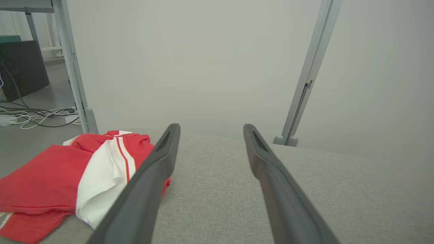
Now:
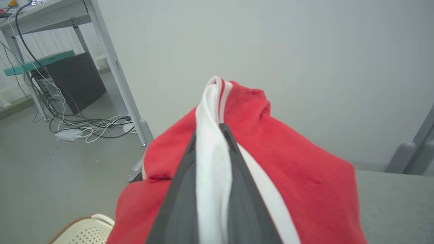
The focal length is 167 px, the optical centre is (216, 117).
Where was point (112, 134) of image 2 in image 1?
[52, 123]
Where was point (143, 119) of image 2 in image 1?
[90, 107]
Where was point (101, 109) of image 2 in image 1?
[41, 100]
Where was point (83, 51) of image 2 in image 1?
[31, 38]
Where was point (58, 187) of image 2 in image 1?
out of view
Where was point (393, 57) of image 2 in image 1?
[264, 78]
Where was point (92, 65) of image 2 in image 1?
[39, 54]
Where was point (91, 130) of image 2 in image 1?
[28, 118]
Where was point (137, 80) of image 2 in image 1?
[90, 72]
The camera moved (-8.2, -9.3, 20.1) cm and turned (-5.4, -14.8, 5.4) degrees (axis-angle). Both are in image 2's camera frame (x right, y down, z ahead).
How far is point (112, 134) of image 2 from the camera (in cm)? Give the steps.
Same point in image 1: (52, 123)
Lens distortion: too large to triangulate
Estimated depth: about 107.9 cm
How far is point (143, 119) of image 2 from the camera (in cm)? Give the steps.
Same point in image 1: (90, 107)
Lens distortion: small
Without the rotation = (90, 107) rotated by (5.4, 14.8, -5.4) degrees = (146, 102)
Parallax in y = 102 - 119 = -17 px
Pixels from centre = 102 - 117 = -15 px
Depth = (focal length * move down - pixels from centre * move ahead) / parallax = (167 * (-9.3) - (-15) * 20.1) / (-17) = (-1553.1 - (-301.5)) / (-17) = -1251.6 / (-17) = 73.6 cm
